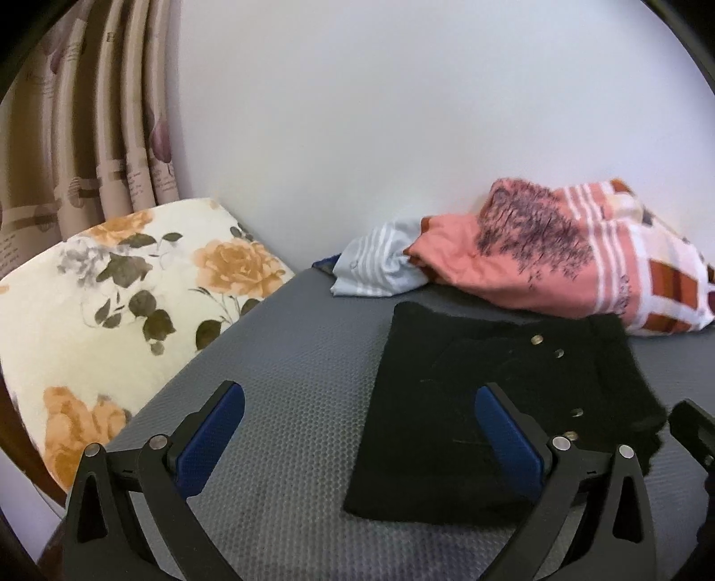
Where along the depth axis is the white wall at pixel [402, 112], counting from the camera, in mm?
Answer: 401
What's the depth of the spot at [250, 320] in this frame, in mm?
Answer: 380
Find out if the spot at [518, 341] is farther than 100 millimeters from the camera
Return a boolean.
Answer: true
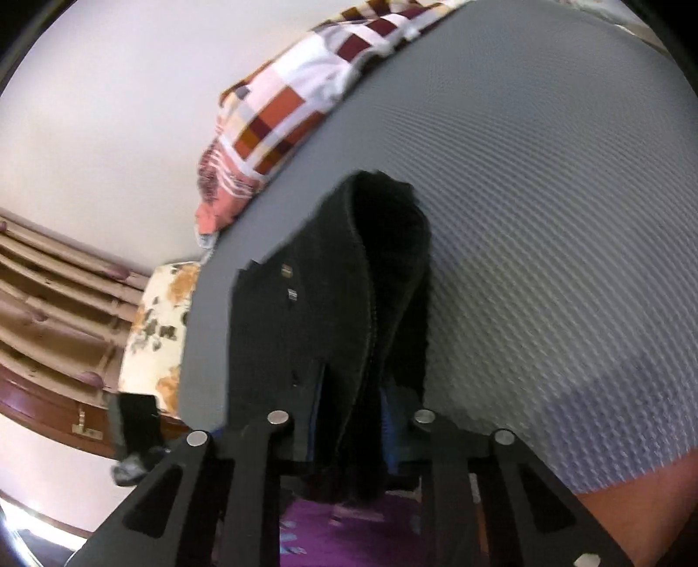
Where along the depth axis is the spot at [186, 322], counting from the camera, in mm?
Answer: 808
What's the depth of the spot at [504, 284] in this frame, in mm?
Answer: 123
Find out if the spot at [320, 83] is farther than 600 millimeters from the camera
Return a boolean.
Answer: false
